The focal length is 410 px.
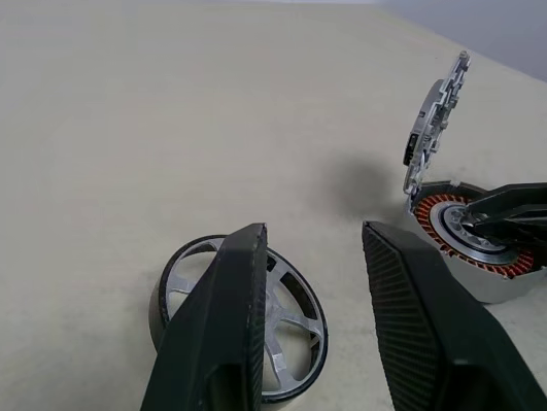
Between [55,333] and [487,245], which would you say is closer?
[55,333]

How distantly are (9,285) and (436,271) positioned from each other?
19.7 cm

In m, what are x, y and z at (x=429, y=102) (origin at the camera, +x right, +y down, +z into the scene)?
(0.084, -0.056, 0.221)

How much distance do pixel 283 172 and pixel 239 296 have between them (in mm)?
239

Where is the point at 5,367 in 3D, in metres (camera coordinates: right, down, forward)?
(-0.108, 0.065, 0.163)

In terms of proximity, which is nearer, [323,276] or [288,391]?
[288,391]

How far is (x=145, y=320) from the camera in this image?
19.0cm

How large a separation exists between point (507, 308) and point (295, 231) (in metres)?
0.134

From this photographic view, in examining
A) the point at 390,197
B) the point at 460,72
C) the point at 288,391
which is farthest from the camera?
the point at 390,197

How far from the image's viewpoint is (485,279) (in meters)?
0.228

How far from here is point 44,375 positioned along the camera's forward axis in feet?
0.535

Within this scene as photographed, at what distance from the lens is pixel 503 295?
233mm

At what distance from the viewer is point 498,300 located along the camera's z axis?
236mm

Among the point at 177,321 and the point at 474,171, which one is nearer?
the point at 177,321

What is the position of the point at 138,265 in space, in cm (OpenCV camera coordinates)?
(-7.1, 3.2, 21.5)

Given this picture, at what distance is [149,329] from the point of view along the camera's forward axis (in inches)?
7.21

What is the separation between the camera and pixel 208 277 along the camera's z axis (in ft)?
0.244

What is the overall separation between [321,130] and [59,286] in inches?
9.69

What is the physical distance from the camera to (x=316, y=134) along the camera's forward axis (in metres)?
0.356

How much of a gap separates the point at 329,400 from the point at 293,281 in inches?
2.25

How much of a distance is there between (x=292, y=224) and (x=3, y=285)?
0.159 meters

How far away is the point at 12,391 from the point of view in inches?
6.16

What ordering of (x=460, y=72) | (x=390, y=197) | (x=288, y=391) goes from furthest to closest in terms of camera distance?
(x=390, y=197) > (x=460, y=72) > (x=288, y=391)
